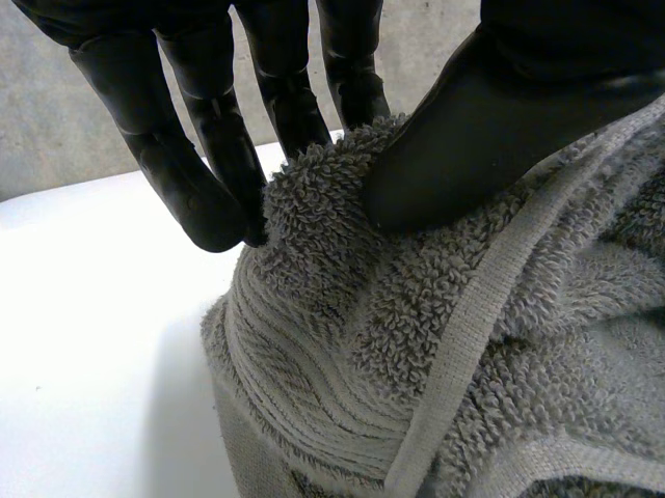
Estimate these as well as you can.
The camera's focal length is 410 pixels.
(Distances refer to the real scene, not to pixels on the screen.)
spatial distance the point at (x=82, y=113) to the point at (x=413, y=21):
48 cm
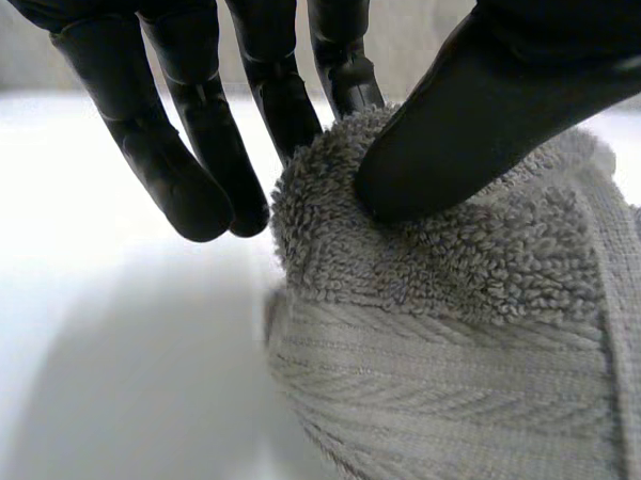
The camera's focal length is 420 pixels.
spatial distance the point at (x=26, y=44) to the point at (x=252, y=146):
33 cm
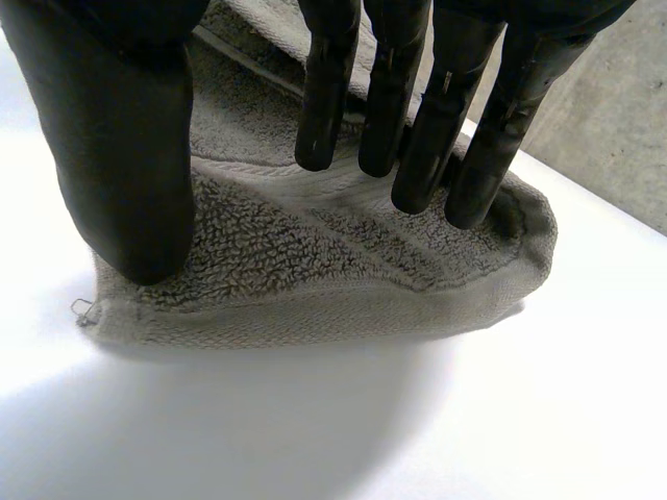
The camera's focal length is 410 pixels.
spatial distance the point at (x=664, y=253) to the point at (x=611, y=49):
29 cm
